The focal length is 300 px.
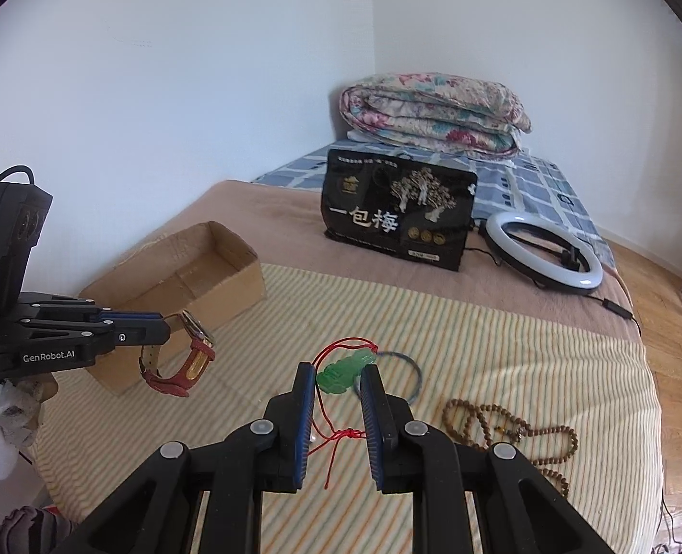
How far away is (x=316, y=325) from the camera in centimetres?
34.3

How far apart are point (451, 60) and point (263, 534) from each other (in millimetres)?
1731

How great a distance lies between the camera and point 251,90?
699 mm

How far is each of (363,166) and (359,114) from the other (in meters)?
0.786

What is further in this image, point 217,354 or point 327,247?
point 327,247

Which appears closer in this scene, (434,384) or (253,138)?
(434,384)

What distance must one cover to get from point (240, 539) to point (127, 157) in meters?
0.669

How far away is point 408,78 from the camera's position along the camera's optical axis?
0.908 meters

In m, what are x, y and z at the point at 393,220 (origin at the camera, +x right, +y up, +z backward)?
(0.079, 0.085, -0.432)

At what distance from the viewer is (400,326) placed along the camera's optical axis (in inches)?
13.25

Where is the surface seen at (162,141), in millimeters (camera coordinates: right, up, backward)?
(-395, 310, -522)

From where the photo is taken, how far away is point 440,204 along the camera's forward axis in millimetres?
395

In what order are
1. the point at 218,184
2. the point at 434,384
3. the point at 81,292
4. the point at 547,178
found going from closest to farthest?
the point at 434,384 < the point at 81,292 < the point at 218,184 < the point at 547,178

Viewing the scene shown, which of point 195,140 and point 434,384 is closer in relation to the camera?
point 434,384

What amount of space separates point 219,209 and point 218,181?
15.9 cm

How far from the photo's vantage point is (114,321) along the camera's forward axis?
151 millimetres

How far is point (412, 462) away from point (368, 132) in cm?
121.3

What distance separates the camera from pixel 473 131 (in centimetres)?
93.1

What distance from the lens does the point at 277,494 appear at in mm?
192

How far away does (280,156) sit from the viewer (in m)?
0.916

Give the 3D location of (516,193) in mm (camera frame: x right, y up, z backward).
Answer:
(512, 251, -730)

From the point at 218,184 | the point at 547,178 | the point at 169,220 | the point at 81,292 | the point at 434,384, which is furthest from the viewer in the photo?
the point at 547,178

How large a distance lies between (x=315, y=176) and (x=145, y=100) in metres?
0.507
